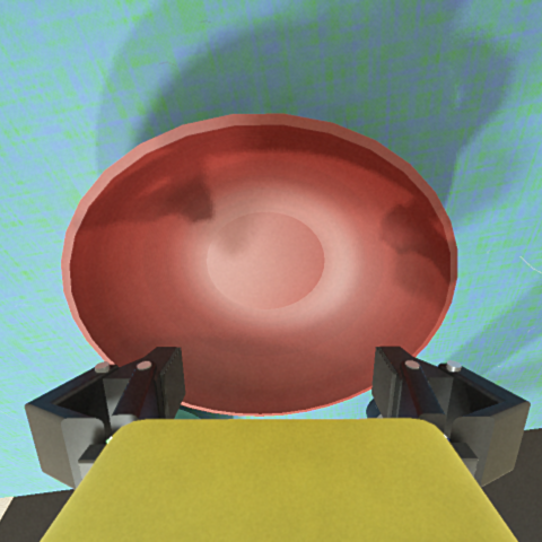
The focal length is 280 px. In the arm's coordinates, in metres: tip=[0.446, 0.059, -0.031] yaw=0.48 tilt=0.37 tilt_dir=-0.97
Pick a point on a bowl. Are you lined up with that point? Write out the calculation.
Bowl: pixel (261, 260)
Spot straight below the gripper: (273, 278)
Error right in the picture: about -0.007 m
Error up in the picture: about 0.014 m
Picture right, in the arm's axes = (cos(yaw), sin(yaw)) = (cos(0.48), sin(0.48)) = (0.887, 0.462)
Picture up, in the arm's axes = (-sin(yaw), cos(yaw)) = (-0.462, 0.887)
Move = error right * picture right + error up * picture up = -0.007 * (0.887, 0.462) + 0.014 * (-0.462, 0.887) = (-0.013, 0.009) m
New position = tip + move = (0.446, 0.059) + (-0.013, 0.009) = (0.433, 0.068) m
Distance to move = sqrt((-0.013)^2 + 0.009^2) = 0.016 m
Lined up (within 0.02 m)? 0.016 < 0.02, so yes
